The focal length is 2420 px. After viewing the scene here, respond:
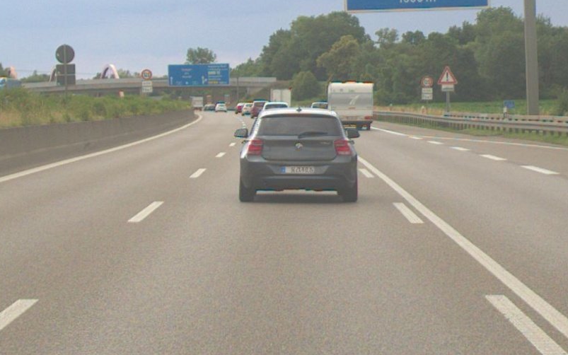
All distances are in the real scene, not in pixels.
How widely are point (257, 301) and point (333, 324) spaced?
1913 millimetres

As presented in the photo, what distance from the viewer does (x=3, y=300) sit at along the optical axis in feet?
60.2

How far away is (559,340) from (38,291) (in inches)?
214

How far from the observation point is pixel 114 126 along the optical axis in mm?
78020

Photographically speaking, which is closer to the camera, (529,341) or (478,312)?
(529,341)

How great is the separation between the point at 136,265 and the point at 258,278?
2215 millimetres

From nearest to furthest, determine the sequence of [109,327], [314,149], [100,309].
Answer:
1. [109,327]
2. [100,309]
3. [314,149]

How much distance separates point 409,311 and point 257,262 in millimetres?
5041

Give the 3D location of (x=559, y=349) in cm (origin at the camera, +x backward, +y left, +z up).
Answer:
(-1472, -167, -104)

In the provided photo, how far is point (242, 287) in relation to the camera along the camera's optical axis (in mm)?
19436

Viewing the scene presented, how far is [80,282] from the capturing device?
66.1 feet

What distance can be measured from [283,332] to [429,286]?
3915 mm

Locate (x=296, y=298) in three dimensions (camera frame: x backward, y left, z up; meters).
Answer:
(-18.59, -0.10, -0.91)

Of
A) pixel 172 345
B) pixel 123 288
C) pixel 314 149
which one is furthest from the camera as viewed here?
pixel 314 149

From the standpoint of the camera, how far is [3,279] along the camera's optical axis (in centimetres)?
2016

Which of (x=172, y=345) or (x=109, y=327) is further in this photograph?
(x=109, y=327)

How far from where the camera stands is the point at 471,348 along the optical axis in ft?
49.0

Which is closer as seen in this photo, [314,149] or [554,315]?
[554,315]

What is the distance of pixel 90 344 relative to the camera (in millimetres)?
15119

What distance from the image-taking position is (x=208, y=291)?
62.8 ft

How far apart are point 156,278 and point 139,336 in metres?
4.82

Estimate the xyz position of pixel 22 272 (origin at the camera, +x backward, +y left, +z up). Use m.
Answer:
(-21.07, 2.27, -0.82)

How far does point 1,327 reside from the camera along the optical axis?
16120 millimetres
